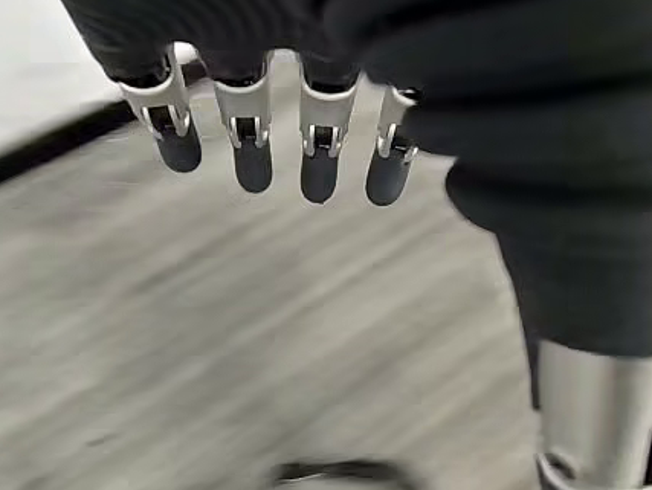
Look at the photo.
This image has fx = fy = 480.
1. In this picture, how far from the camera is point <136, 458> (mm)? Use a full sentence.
The estimated depth of point <136, 458> from the camera is 500 mm.
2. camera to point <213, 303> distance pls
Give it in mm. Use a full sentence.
Point <213, 303> is at a depth of 563 mm.
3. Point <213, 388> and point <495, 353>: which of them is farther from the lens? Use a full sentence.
Between point <495, 353> and point <213, 388>, the one that lies farther from the camera is point <495, 353>.
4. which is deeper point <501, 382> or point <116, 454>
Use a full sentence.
Of point <501, 382> and point <116, 454>, the more distant from the viewpoint is point <501, 382>.
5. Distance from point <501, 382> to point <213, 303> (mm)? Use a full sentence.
Point <213, 303> and point <501, 382> are 386 mm apart.
